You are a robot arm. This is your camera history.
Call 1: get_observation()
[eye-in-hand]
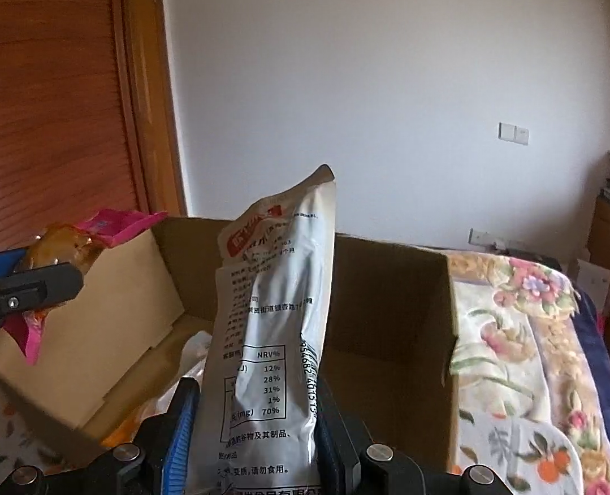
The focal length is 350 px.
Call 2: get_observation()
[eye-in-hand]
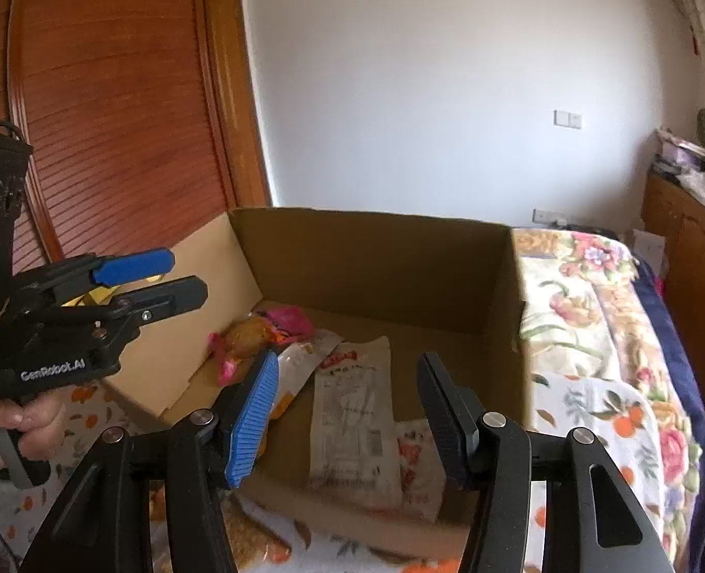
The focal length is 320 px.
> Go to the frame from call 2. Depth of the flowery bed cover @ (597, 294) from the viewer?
Approx. 70.2 centimetres.
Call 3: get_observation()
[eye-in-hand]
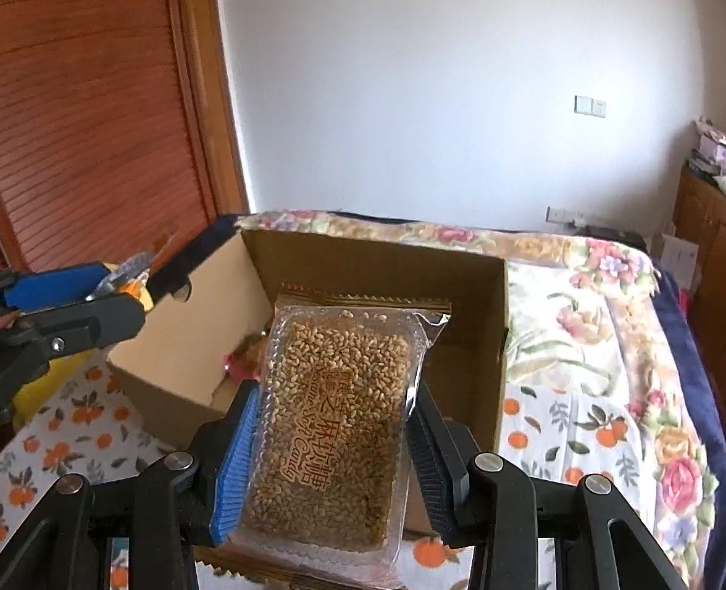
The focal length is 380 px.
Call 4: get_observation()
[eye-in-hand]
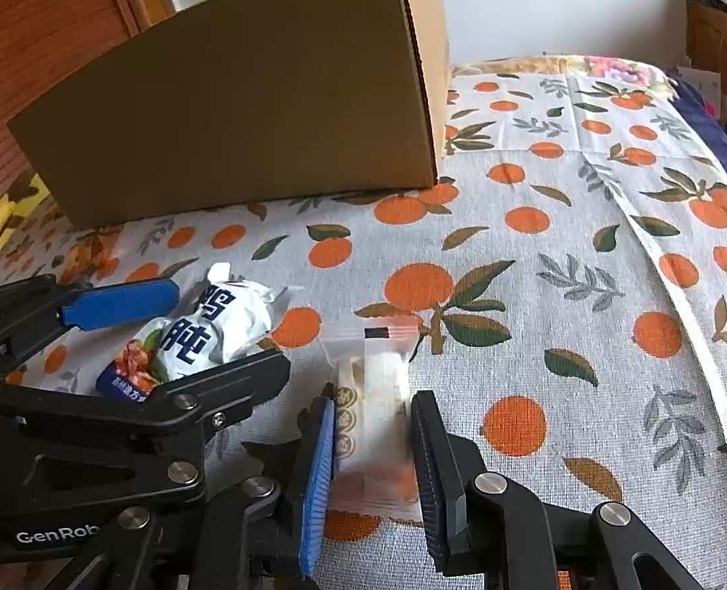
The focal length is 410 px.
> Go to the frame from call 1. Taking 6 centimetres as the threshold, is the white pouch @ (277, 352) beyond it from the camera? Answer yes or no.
Yes.
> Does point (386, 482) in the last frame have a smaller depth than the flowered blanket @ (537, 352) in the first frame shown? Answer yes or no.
Yes.
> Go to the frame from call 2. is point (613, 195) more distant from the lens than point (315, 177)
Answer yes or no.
No.
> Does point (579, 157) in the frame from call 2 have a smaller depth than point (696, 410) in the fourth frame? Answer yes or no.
No.
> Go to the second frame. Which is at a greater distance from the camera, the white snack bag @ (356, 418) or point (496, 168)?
Point (496, 168).
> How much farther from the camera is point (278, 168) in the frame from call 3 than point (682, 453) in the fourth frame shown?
205.1 centimetres.
